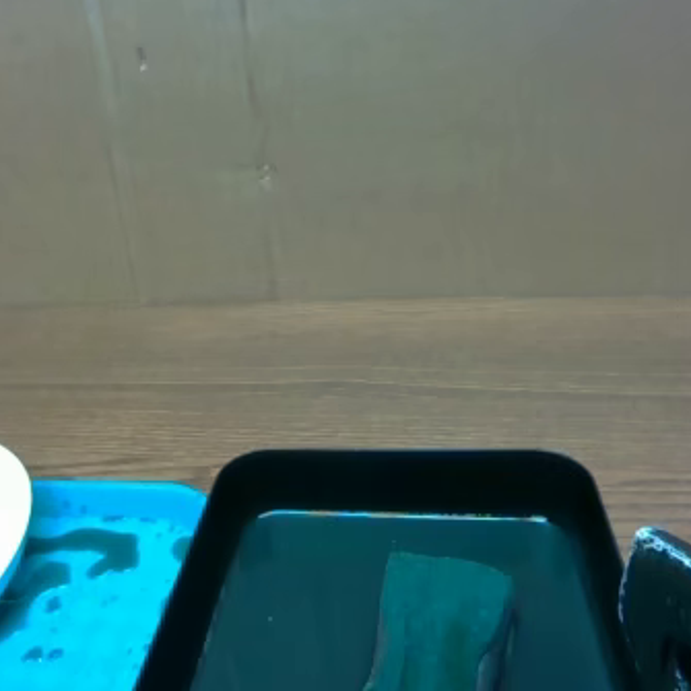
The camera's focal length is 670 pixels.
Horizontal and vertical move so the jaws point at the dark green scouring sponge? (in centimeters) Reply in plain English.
Aiming the tool tip at the dark green scouring sponge without moving forward requires 5.9 cm right and 15.0 cm down.
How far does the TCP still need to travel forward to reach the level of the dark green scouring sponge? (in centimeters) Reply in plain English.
Looking down the gripper's axis, the fingertips are behind the dark green scouring sponge by 12.9 cm.
